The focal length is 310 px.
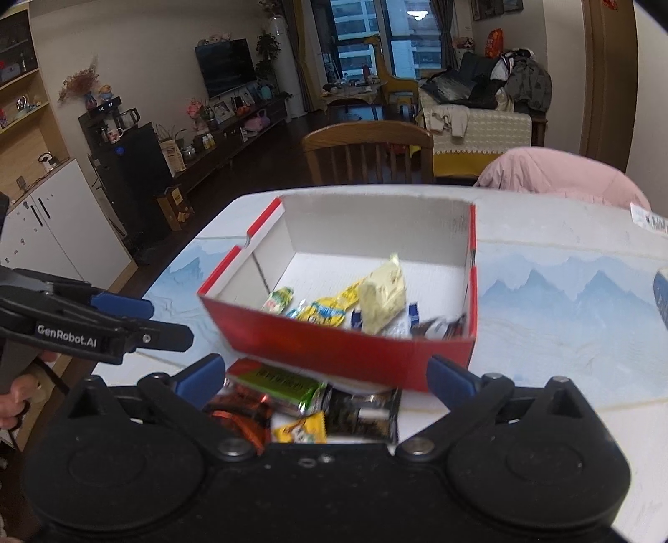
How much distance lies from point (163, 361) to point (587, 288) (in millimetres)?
632

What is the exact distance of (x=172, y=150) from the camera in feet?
7.483

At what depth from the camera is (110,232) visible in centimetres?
175.3

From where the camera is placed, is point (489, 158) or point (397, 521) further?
point (489, 158)

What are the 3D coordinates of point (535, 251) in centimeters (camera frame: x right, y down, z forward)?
(33.1, -5.2, 41.6)

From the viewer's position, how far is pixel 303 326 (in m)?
0.268

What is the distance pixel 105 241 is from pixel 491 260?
2.220 metres

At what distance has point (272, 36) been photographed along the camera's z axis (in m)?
3.397

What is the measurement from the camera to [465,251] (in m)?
0.400

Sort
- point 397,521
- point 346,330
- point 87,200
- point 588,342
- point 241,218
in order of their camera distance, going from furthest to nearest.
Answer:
point 87,200
point 241,218
point 588,342
point 346,330
point 397,521

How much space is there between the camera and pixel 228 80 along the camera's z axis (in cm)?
313.7

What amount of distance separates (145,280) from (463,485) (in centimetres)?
224.2

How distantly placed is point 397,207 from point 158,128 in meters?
2.942

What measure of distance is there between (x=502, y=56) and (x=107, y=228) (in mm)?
2983

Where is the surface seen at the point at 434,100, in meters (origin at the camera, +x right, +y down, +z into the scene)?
(0.853, -1.477, 2.082)

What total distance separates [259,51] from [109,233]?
3497mm

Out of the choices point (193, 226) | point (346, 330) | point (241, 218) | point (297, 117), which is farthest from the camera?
point (297, 117)

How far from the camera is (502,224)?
0.478 m

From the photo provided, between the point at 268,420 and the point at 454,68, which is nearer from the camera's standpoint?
the point at 268,420

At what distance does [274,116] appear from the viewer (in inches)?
150.25

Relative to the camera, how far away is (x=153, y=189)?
2087mm

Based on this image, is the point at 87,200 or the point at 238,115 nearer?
the point at 87,200

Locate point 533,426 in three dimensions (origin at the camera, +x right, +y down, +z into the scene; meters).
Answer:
(0.047, 0.032, 0.054)
